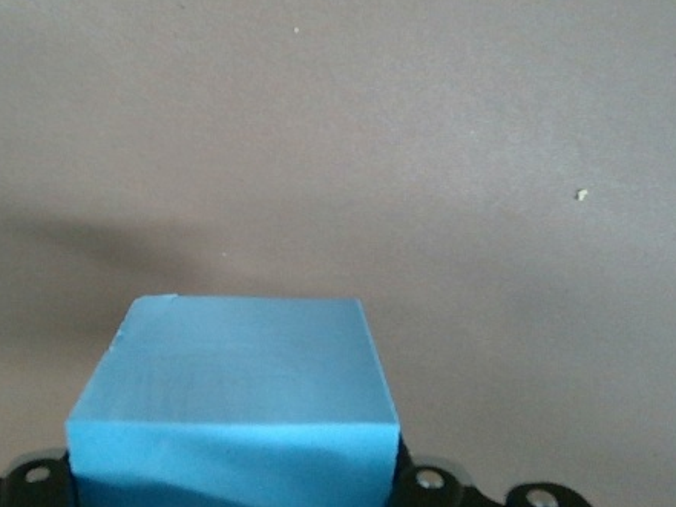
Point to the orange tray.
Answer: not visible
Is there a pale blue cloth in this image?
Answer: no
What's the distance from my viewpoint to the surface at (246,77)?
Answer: approx. 229 millimetres
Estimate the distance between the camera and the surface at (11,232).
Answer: approx. 223 millimetres
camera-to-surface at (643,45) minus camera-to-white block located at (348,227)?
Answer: no white block in this image
